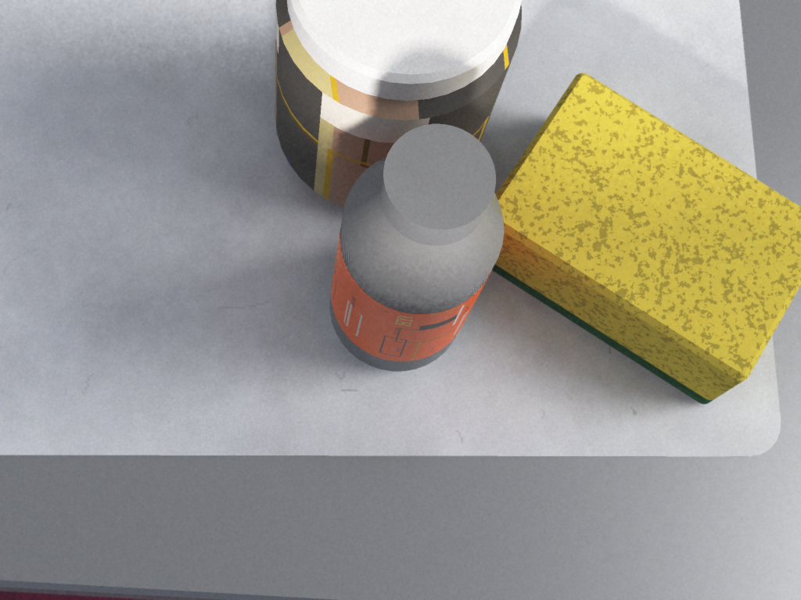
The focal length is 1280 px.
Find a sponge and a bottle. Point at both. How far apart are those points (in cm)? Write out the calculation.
Sponge: at (649, 241), depth ≈ 42.9 cm
Bottle: at (415, 248), depth ≈ 35.1 cm
Gap across the image ≈ 7.9 cm
Depth gap = 42.9 - 35.1 = 7.8 cm
Straight-line distance = √(gap across the image² + depth gap²) = √(7.9² + 7.8²) = 11.1 cm
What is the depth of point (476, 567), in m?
0.434
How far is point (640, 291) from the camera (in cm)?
42.4
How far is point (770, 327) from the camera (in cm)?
42.5
